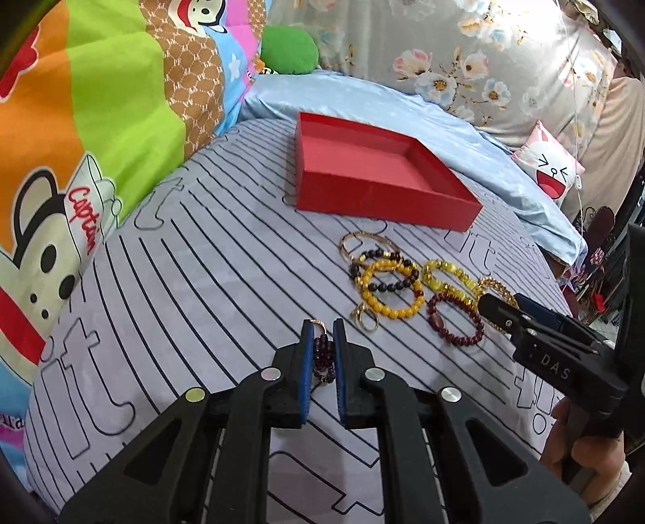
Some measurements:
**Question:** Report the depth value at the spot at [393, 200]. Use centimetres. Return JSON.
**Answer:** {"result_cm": 25.9}

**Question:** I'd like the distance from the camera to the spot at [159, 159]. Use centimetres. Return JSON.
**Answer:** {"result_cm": 23.9}

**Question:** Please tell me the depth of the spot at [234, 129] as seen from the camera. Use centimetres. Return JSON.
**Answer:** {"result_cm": 39.1}

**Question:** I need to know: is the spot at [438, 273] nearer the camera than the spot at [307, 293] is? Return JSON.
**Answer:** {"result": false}

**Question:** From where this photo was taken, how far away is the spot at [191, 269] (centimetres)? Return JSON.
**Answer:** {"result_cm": 18.3}

